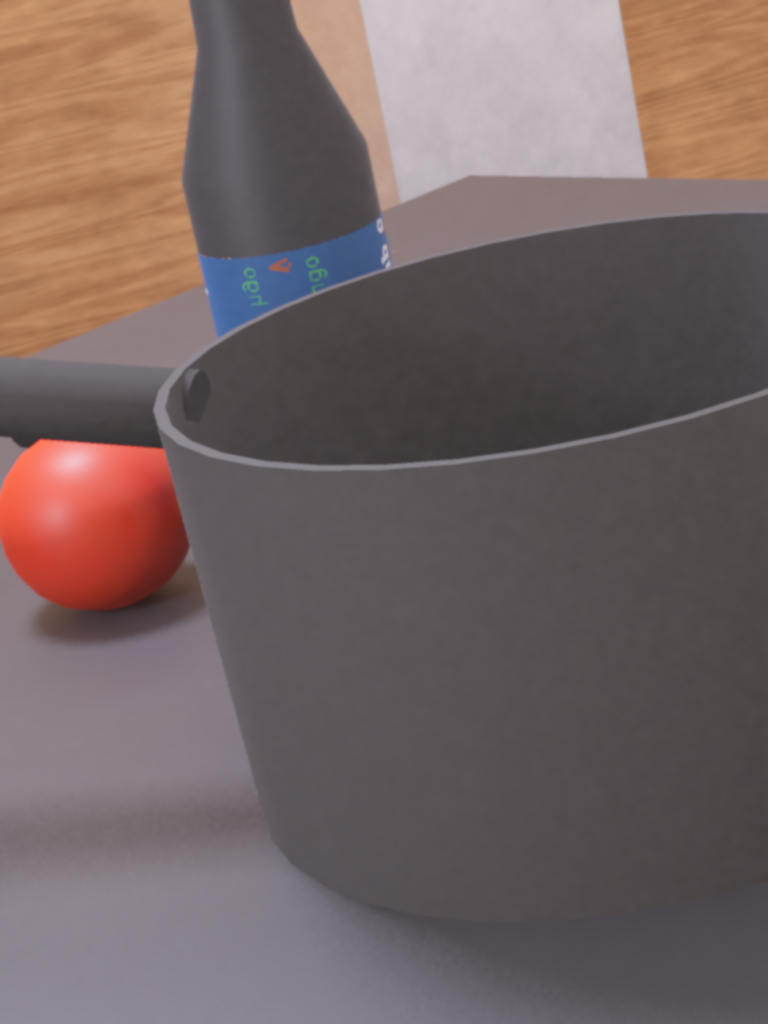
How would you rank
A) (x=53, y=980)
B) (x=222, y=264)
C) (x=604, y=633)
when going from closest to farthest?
(x=604, y=633) < (x=53, y=980) < (x=222, y=264)

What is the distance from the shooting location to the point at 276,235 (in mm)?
747

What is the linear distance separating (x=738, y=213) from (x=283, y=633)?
0.654 feet

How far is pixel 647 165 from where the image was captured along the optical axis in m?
3.426

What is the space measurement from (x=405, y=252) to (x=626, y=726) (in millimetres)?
696

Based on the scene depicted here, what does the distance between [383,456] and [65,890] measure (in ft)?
0.532

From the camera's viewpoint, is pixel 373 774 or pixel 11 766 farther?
pixel 11 766

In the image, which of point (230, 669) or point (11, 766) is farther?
point (11, 766)

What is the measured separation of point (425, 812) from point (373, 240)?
251 millimetres

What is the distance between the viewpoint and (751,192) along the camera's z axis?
118.9 cm

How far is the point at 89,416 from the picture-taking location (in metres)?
0.643

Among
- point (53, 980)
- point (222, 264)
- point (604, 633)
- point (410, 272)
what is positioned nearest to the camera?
point (604, 633)

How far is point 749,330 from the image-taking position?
69.3 centimetres

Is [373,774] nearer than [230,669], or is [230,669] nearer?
[373,774]

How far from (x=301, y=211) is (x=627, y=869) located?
269 mm

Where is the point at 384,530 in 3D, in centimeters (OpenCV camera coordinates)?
(0.0, 0.4, 53.7)

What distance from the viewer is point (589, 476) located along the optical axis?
52.3cm

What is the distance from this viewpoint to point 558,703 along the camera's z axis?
543mm

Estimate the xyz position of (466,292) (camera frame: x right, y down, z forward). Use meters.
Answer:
(0.024, -0.064, 0.709)

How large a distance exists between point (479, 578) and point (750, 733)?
0.073 m

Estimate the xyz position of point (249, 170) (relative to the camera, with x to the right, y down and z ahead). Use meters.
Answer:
(-0.041, -0.104, 0.742)

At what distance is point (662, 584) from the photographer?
53.3 centimetres

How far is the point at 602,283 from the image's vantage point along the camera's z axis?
0.707m
